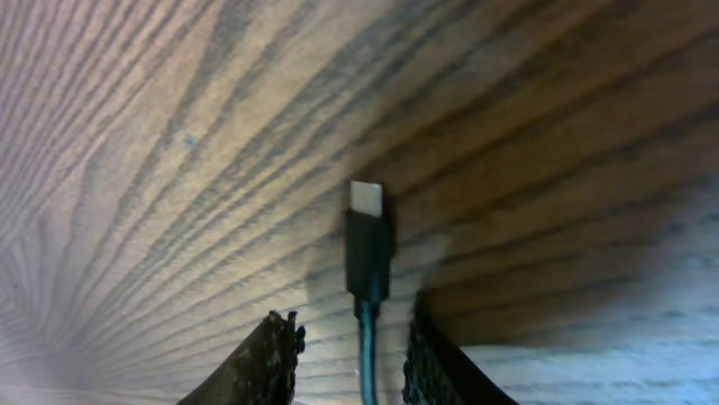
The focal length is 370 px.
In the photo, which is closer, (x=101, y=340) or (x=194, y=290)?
(x=194, y=290)

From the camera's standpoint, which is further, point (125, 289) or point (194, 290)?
point (125, 289)

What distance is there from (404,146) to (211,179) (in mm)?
64

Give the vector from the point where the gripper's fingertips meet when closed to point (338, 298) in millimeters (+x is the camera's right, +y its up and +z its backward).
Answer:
(-5, 6, -12)

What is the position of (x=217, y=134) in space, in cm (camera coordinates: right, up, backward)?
(-3.8, 1.8, -10.1)

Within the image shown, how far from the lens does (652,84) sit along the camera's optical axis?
0.054 m

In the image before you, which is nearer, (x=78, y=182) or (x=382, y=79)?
(x=382, y=79)

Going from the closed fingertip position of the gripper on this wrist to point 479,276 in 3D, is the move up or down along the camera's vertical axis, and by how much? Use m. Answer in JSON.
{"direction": "up", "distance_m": 0.018}

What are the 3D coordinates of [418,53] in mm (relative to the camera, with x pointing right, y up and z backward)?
(12, 27, -68)

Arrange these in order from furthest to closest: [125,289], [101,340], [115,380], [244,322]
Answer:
[115,380] > [101,340] > [125,289] > [244,322]

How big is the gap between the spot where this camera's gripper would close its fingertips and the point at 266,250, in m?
0.038

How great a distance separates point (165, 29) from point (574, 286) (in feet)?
0.372

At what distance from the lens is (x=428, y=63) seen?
68 mm

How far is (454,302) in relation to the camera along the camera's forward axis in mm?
88

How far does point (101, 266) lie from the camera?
0.580 ft

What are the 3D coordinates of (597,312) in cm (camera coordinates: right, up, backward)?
(4.9, -2.2, -7.3)

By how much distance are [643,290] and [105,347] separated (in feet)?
0.916

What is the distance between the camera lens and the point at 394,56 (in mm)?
70

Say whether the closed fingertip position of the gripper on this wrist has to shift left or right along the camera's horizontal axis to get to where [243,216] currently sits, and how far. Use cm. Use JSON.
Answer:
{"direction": "left", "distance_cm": 3.4}

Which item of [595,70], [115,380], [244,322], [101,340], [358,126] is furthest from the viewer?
[115,380]

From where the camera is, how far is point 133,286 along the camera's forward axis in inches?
6.69

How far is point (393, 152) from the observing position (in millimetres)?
79

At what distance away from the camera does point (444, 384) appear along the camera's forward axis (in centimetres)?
6.6

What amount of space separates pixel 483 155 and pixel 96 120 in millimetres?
129

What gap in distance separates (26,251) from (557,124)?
288mm

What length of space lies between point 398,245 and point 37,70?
14.3 centimetres

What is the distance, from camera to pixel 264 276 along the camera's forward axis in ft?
0.390
